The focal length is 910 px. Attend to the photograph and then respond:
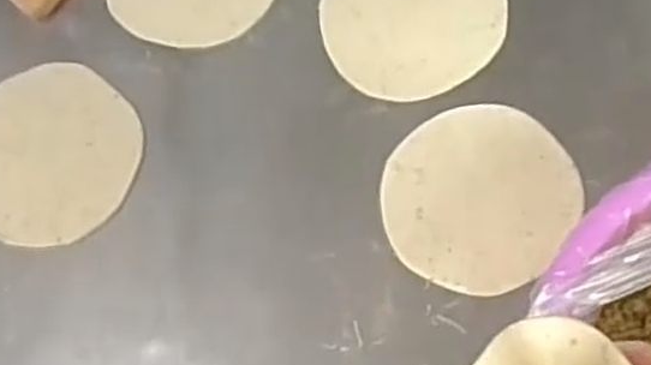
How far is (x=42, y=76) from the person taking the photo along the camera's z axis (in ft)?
2.254

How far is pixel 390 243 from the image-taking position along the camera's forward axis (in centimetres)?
61.2

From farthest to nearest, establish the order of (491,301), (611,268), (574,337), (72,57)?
(72,57), (491,301), (611,268), (574,337)

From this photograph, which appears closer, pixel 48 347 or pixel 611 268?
pixel 611 268

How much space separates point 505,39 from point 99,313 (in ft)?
1.105

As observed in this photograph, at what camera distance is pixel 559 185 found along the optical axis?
60.6 centimetres

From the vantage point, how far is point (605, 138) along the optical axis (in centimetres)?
62.2

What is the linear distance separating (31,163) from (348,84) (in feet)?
0.745

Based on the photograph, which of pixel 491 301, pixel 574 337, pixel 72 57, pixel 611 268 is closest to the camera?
pixel 574 337

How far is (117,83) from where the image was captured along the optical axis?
0.675 meters

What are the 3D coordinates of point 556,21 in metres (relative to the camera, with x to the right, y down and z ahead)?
(0.168, -0.117, 0.648)

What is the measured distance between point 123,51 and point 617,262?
15.38 inches

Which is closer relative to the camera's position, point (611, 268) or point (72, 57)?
point (611, 268)

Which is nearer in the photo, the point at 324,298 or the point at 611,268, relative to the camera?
the point at 611,268

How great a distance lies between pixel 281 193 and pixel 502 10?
0.680ft

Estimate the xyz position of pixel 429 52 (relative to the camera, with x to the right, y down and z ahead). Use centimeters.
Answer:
(7.5, -9.4, 65.0)

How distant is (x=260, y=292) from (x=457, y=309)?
131mm

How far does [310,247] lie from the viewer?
620mm

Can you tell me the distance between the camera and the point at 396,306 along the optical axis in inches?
23.63

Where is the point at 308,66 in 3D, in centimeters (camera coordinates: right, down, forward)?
(-1.2, -8.3, 65.8)

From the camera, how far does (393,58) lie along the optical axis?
651 millimetres

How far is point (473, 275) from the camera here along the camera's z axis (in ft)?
1.959

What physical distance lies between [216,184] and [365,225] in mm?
108
